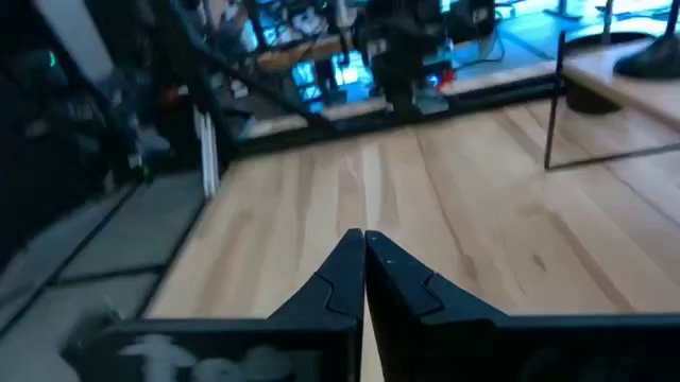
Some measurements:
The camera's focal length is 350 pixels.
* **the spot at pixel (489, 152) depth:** 52.9 cm.
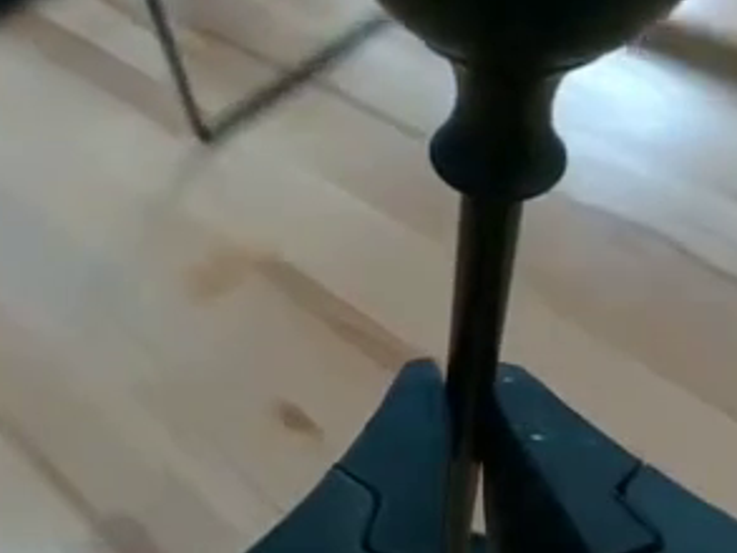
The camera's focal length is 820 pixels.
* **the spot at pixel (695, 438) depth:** 26.1 cm.
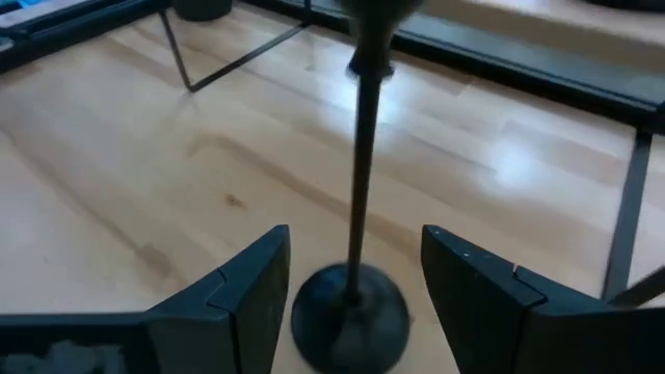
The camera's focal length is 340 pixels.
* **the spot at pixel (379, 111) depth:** 33.4 cm.
